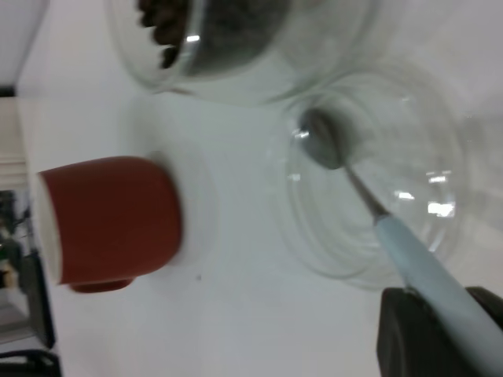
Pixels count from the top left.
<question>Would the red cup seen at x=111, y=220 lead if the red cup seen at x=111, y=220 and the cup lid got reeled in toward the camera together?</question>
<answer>no</answer>
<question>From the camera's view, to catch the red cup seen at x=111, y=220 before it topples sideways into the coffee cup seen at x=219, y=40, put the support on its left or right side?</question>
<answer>right</answer>
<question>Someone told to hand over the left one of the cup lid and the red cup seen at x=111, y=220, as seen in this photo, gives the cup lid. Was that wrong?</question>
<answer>yes</answer>
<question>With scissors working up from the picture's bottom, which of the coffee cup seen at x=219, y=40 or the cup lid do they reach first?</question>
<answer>the cup lid</answer>
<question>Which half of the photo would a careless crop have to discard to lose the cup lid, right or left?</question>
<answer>right</answer>
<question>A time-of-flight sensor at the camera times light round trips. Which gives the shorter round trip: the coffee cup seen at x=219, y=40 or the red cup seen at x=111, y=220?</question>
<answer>the coffee cup</answer>
